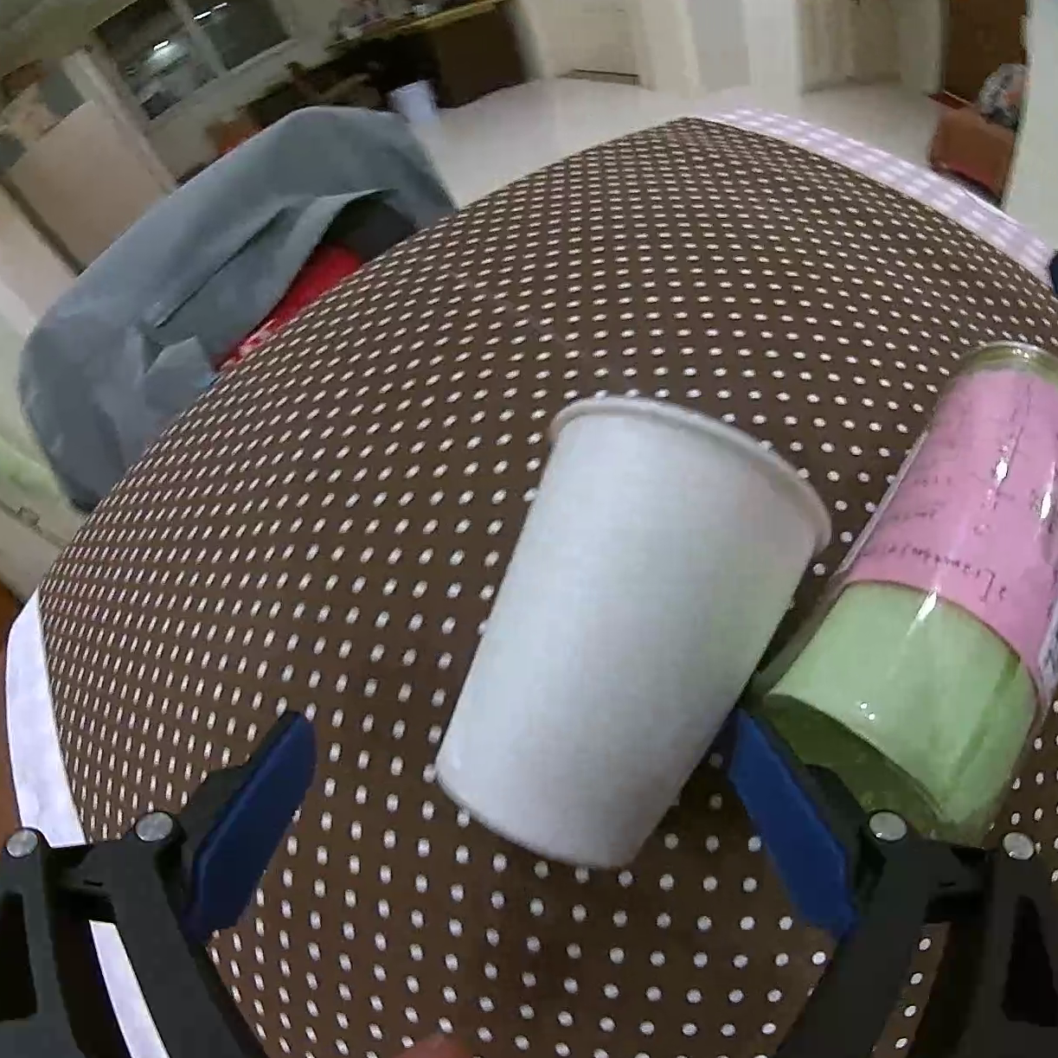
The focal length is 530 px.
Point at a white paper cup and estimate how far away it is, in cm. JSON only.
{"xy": [625, 612], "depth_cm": 9.8}
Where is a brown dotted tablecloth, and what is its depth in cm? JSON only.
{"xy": [358, 472], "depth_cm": 20.4}
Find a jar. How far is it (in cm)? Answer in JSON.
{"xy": [955, 612], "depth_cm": 7.5}
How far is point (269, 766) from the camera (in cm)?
8.8
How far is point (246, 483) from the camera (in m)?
0.22
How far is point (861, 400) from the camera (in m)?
0.16
